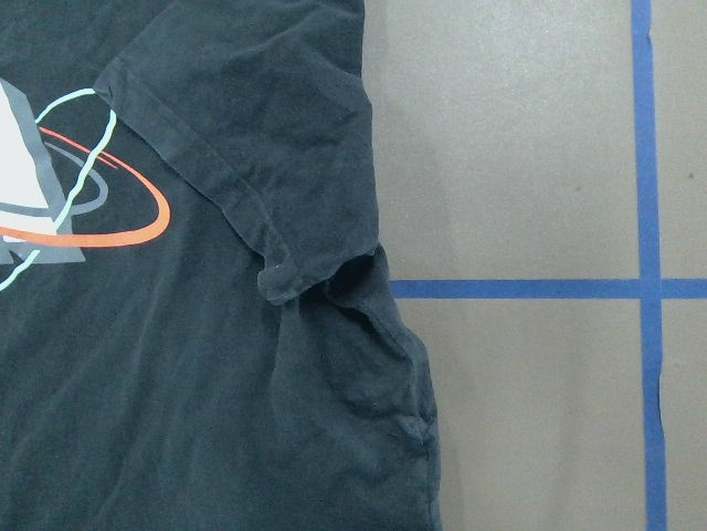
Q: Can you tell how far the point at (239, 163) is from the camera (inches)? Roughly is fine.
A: 11 in.
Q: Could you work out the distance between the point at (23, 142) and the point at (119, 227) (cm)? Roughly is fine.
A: 8 cm.
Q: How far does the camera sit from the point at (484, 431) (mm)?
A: 263 mm.
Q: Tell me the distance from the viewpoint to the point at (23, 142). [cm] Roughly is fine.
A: 31 cm.
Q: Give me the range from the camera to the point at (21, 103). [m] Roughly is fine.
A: 0.31 m.
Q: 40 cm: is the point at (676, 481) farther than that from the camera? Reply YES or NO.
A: NO.
